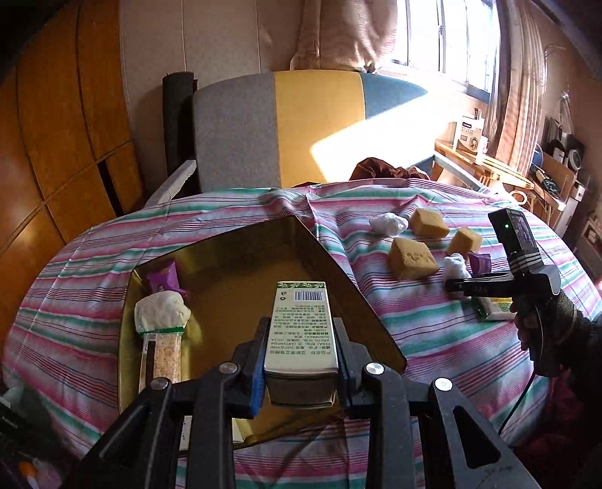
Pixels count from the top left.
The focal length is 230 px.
1. Estimate, in the real 3D scene, the distance from the gold-lined box at (233, 286) to the green-and-white carton at (298, 327).
0.240 m
2. Determine whether the green-and-white carton at (298, 327) is narrower than 0.056 m. Return a boolean.
True
3. Of the two, the striped tabletop at (432, 331) and the green-and-white carton at (298, 327), which one is farther back?
The striped tabletop
